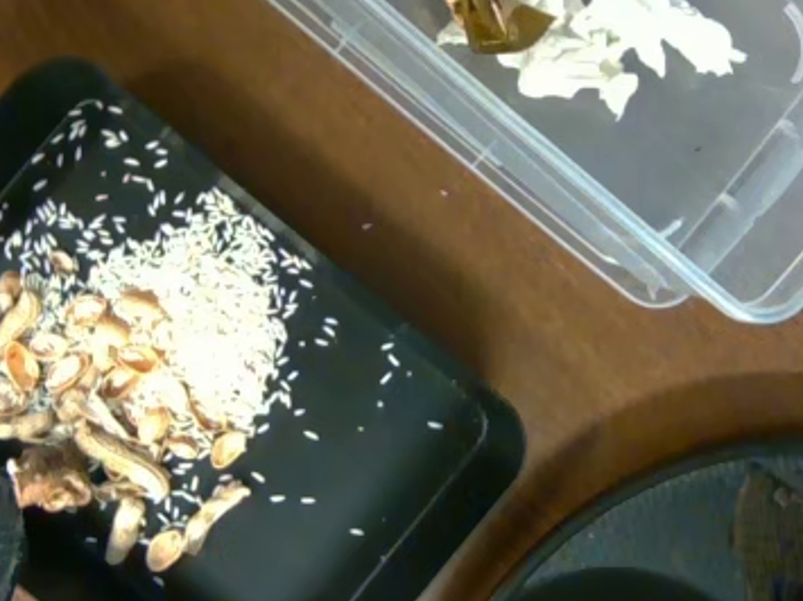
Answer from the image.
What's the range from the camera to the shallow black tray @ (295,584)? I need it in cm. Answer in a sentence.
From where the picture was taken, the shallow black tray @ (295,584) is about 34.3 cm away.

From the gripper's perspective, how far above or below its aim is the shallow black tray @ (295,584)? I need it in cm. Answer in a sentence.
Measured in the wrist cam image, the shallow black tray @ (295,584)'s vertical distance from the end effector's aim line is 22.1 cm down.

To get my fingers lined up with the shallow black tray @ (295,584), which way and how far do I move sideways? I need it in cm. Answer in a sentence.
The left-right offset of the shallow black tray @ (295,584) with respect to the end effector is 4.2 cm to the left.

